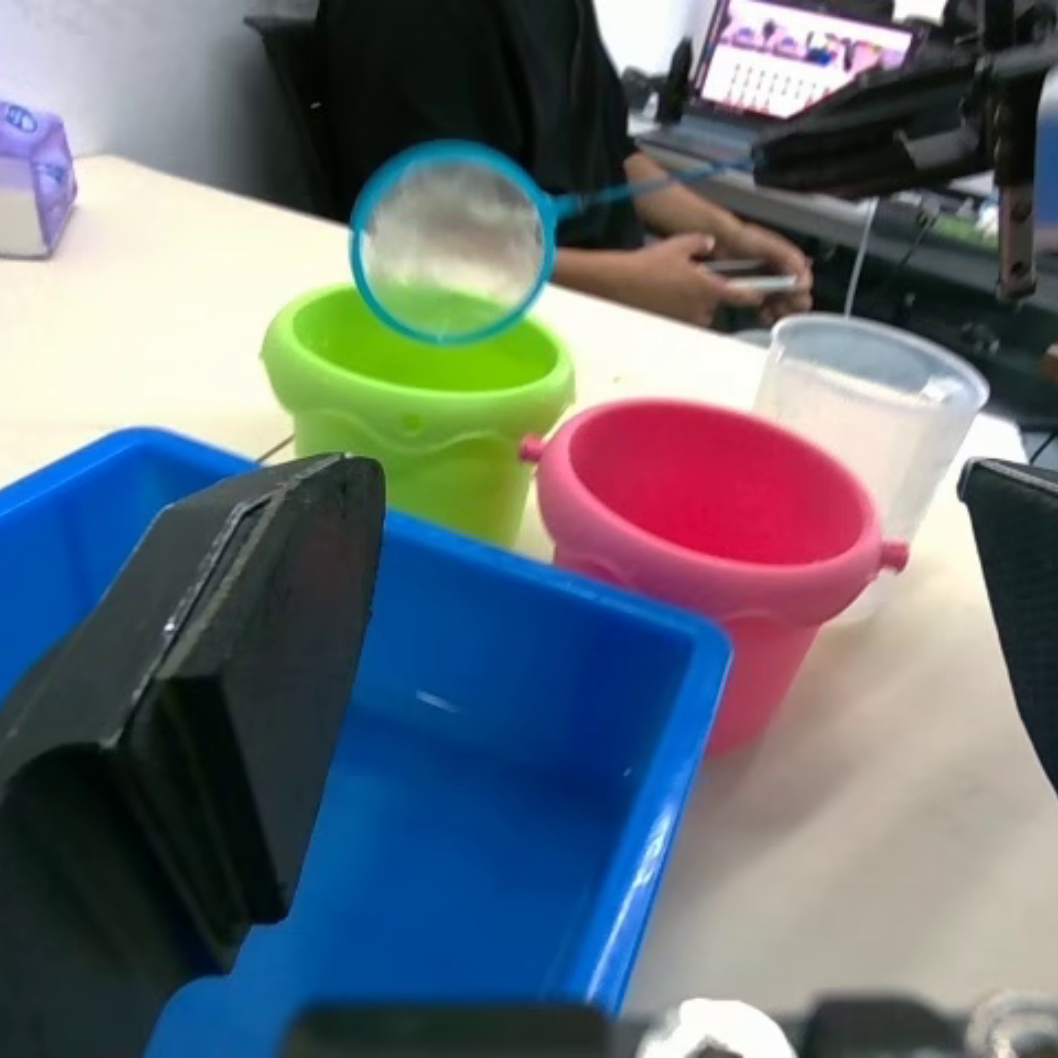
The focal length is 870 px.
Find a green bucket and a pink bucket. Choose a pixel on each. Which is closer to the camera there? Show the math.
Green bucket: at (444, 413), depth ≈ 27.7 cm
Pink bucket: at (704, 508), depth ≈ 32.7 cm
Depths: 27.7 < 32.7
Closer: green bucket
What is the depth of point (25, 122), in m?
0.64
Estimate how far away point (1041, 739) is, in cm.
8.4
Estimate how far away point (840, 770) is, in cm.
30.6
